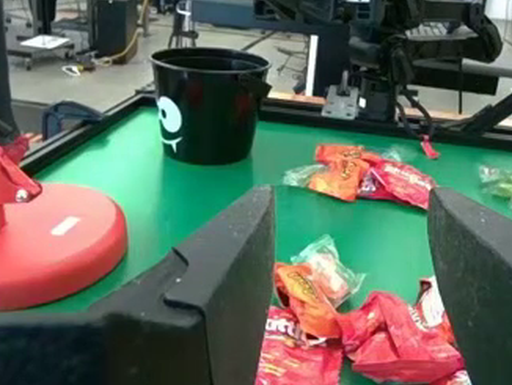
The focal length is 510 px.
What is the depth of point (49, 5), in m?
4.60
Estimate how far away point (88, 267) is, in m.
0.37
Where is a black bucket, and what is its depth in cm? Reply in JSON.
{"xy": [214, 88], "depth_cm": 56.1}
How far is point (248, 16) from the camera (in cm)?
110.6
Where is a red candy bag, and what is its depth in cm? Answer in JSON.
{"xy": [300, 363], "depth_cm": 30.9}
